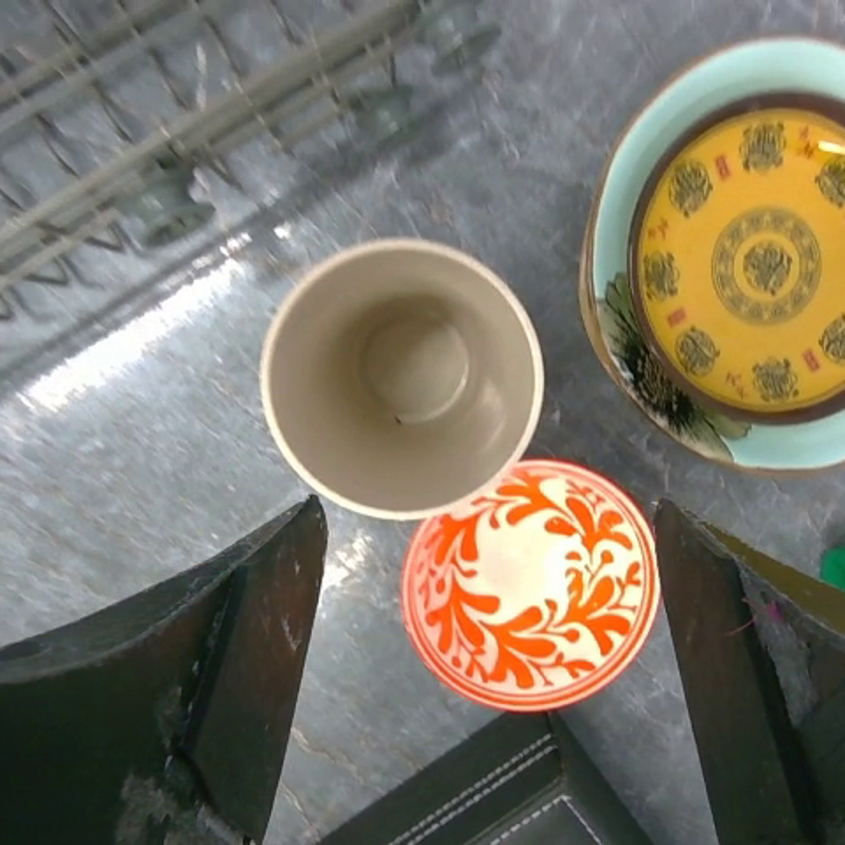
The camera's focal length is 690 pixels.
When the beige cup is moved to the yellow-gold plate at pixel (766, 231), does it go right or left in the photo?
right

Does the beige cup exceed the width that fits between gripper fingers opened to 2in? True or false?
True.

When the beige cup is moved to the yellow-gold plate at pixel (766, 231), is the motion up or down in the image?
up

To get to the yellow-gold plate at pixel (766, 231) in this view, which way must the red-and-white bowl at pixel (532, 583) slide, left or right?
right

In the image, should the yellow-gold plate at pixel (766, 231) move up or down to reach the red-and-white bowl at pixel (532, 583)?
down

